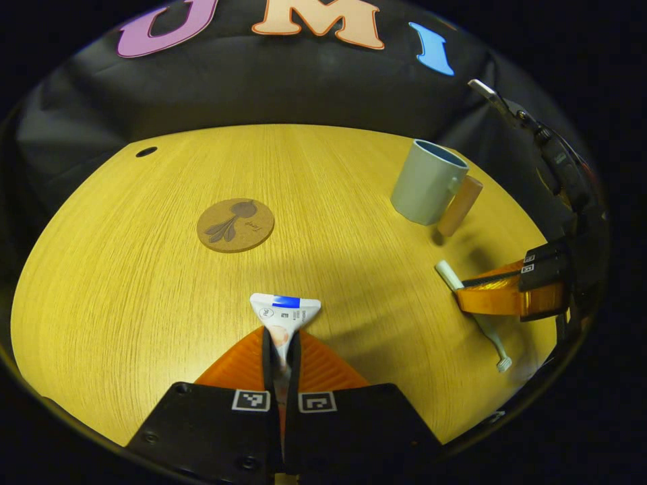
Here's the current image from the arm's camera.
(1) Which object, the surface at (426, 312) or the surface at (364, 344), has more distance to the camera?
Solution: It would be the surface at (426, 312).
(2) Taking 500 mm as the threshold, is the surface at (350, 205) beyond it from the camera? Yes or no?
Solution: No
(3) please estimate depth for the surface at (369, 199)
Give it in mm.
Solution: I'd say 254 mm.
